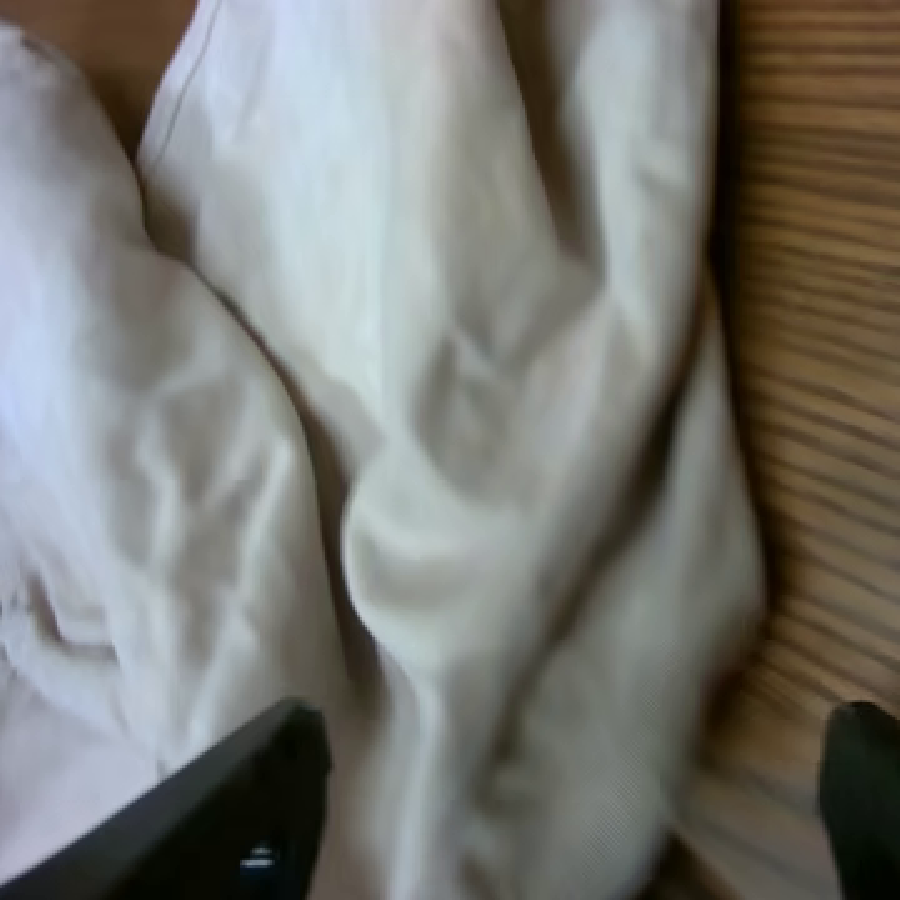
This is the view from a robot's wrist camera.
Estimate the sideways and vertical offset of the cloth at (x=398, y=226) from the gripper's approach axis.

left: 3.3 centimeters, up: 4.6 centimeters

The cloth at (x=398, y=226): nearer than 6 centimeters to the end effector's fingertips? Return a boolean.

false

